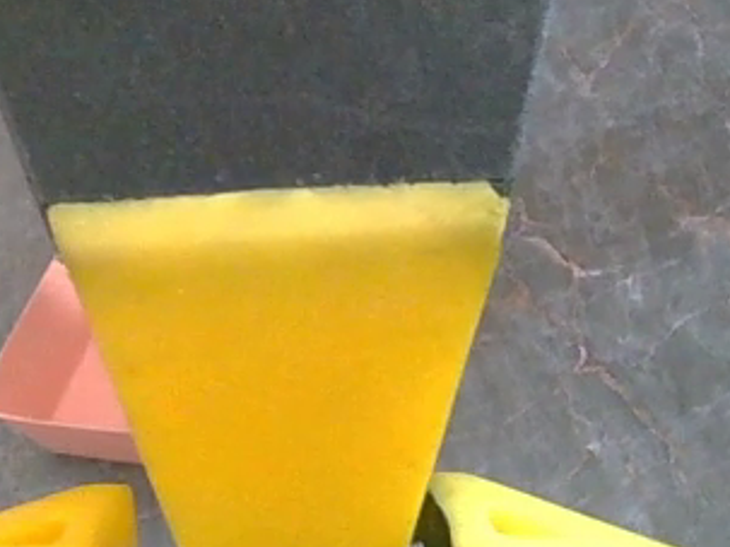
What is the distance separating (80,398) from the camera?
462mm

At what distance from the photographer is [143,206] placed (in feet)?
0.224

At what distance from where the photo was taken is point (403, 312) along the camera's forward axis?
0.236 feet

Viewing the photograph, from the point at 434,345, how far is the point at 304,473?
0.014 m

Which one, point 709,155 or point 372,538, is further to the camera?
point 709,155

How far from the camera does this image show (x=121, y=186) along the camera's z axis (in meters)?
0.069

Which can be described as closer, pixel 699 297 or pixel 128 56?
pixel 128 56

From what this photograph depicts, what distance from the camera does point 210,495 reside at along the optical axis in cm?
7.5

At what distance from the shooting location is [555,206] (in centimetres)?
44.5

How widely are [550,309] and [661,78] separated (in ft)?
0.477

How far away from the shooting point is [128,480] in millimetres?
424

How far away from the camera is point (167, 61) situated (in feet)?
0.238

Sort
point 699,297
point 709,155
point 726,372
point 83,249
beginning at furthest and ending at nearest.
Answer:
point 709,155 > point 699,297 > point 726,372 > point 83,249

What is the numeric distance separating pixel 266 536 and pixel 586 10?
1.636 feet

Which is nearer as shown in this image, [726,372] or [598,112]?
[726,372]

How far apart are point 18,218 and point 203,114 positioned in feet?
1.828

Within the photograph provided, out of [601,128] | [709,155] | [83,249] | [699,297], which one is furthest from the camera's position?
[601,128]

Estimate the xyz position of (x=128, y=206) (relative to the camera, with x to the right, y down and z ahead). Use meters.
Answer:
(-0.017, -0.005, 0.068)

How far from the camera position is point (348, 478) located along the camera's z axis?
7.7 cm

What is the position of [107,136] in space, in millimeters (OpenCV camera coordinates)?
(-20, -10, 70)

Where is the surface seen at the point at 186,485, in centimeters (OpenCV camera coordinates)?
(-1.4, 1.6, 7.5)
